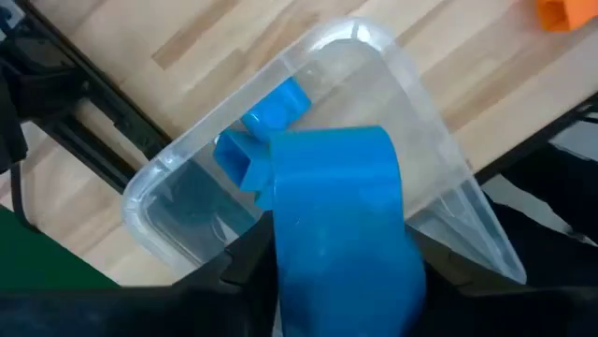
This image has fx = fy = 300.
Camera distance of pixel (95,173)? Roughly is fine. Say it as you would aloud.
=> Thirteen inches.
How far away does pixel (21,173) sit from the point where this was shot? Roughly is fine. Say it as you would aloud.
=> Twelve inches.
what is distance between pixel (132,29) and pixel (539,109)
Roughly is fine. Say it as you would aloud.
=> Seventeen inches.
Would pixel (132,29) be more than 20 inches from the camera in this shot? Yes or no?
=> No.
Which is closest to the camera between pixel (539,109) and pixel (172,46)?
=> Pixel (172,46).
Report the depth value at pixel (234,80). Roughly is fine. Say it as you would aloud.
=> Twelve inches.
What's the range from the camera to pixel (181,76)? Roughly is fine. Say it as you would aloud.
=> Eleven inches.
